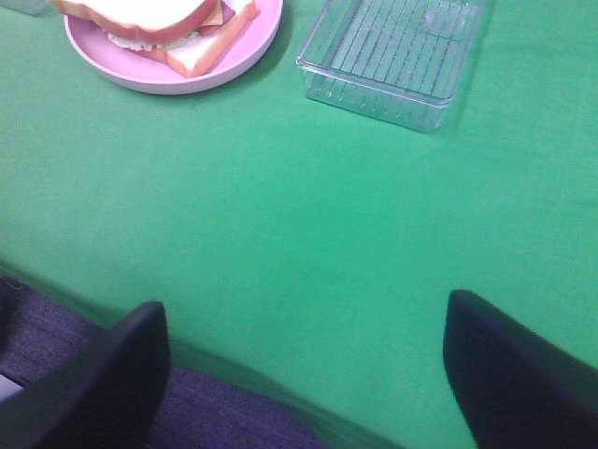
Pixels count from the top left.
the plate near (132, 70) left/right of gripper: left
EE-frame vertical error the plate near (132, 70): 35 mm up
in-plane offset from the gripper axis to the sandwich near (185, 35): 95 mm to the left; 66 mm up
